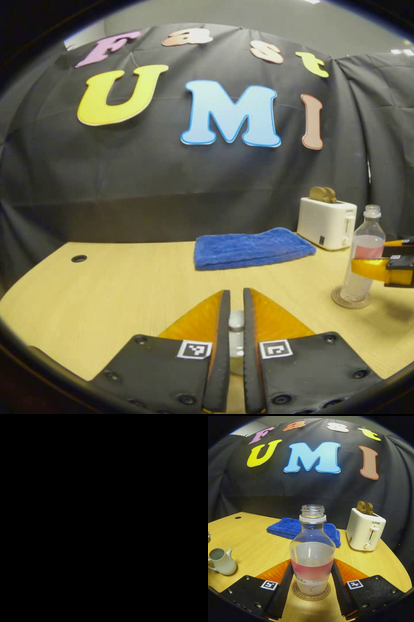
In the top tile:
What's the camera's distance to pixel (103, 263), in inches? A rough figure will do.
19 in
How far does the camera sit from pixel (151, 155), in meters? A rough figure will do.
0.61 m
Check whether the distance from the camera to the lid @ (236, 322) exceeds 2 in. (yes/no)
yes
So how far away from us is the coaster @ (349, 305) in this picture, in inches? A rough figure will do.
9 in
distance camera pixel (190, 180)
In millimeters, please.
643 mm
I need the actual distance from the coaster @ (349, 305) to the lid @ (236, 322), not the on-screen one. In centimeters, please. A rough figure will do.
33 cm
